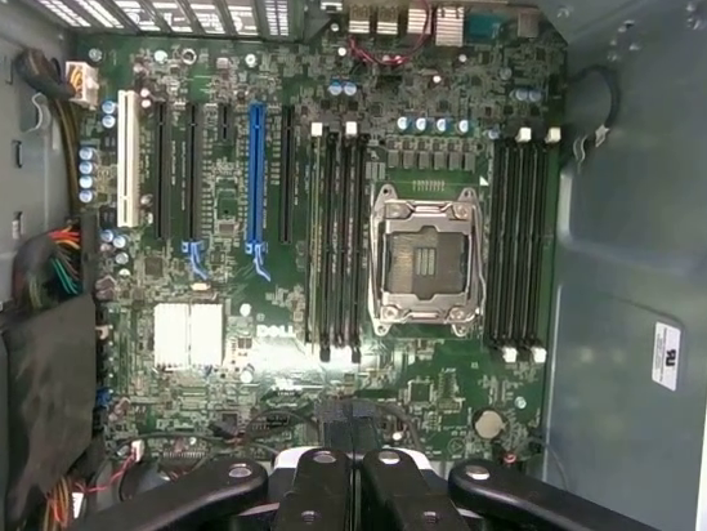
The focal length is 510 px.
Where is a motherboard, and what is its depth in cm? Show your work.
Pixel: (326, 222)
Edges: (102, 239), (553, 239)
Span in the image = 553 − 102 = 451 px
True span ≈ 30.4 cm
Depth = focal length × true span ÷ span in the image = 510 × 30.4 ÷ 451 = 34.4 cm
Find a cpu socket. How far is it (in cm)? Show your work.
Pixel: (426, 248)
Edges: (425, 322), (427, 201)
Span in the image = √((427 − 425)² + (322 − 201)²) = 121 px
True span ≈ 8.3 cm
Depth = focal length × true span ÷ span in the image = 510 × 8.3 ÷ 121 = 35.0 cm
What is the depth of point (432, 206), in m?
0.34
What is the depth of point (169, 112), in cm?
33.0
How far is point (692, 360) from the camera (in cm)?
22.8
